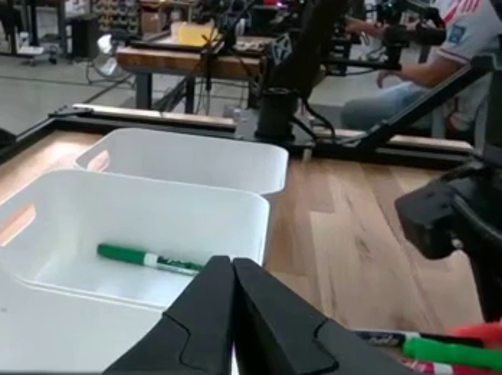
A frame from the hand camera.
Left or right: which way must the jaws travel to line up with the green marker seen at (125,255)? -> Left.
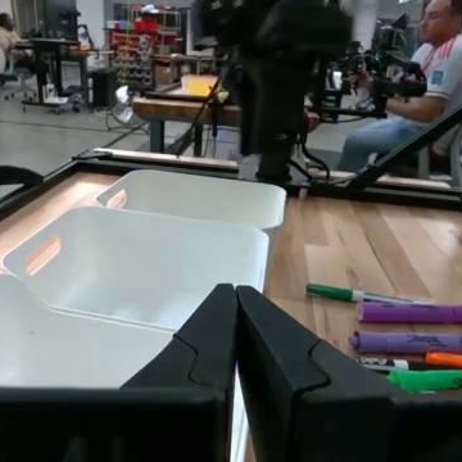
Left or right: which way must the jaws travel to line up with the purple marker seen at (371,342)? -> Right.
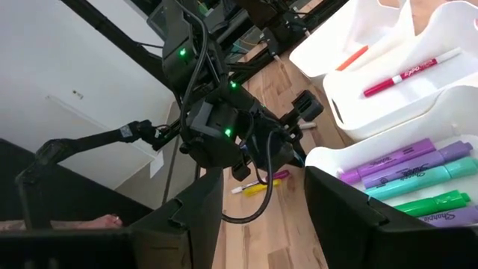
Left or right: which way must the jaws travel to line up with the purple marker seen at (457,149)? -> Right.
